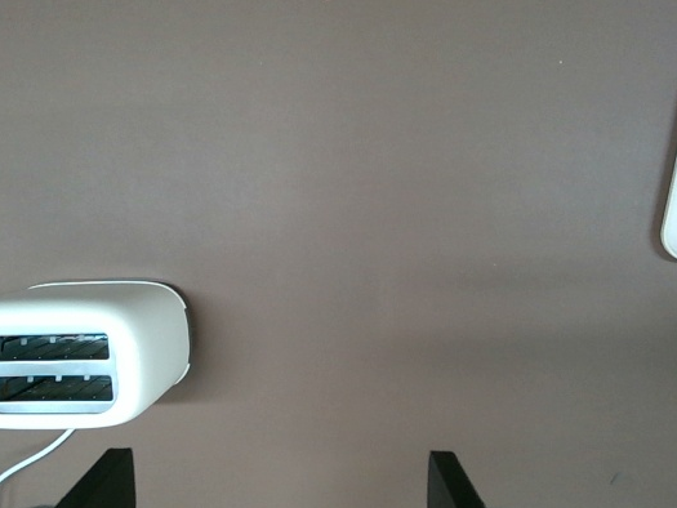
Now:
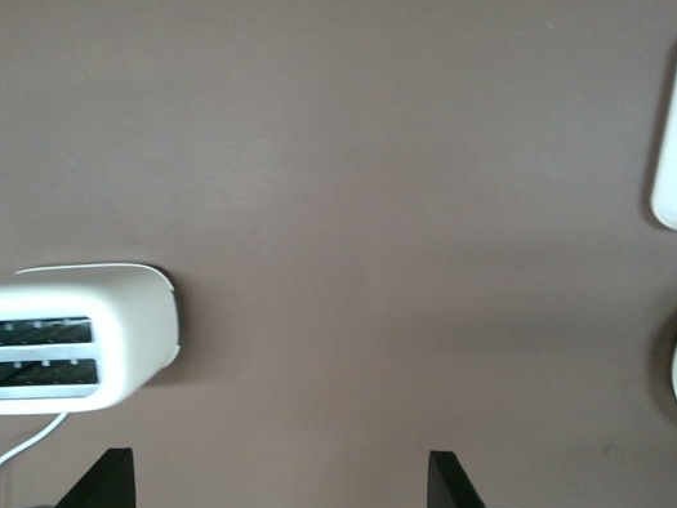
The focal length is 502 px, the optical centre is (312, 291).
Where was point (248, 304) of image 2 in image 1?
[259, 324]
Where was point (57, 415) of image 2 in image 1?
[67, 431]
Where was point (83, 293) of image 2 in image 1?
[99, 310]
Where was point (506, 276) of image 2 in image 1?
[516, 303]
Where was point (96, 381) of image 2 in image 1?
[110, 397]
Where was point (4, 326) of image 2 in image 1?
[19, 341]
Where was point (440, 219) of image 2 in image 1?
[452, 245]
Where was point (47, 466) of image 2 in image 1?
[53, 480]
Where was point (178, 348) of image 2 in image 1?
[189, 366]
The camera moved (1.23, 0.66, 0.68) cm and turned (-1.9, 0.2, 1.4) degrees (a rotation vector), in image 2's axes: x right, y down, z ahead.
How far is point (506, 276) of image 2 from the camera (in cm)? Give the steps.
Match in image 1: (516, 303)
Lens distortion: small
Corrected for the turn = (516, 303) rotated by (1.9, -0.2, -1.4) degrees = (514, 281)
Disparity in x = 514 - 506 = 8 px, too small to triangulate
Estimated depth ≈ 59.9 cm
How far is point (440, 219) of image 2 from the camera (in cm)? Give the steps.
Match in image 1: (452, 245)
Lens distortion: small
Corrected for the turn = (452, 245) rotated by (1.9, -0.2, -1.4) degrees = (449, 225)
Disparity in x = 449 - 440 = 9 px, too small to triangulate
Estimated depth ≈ 59.3 cm
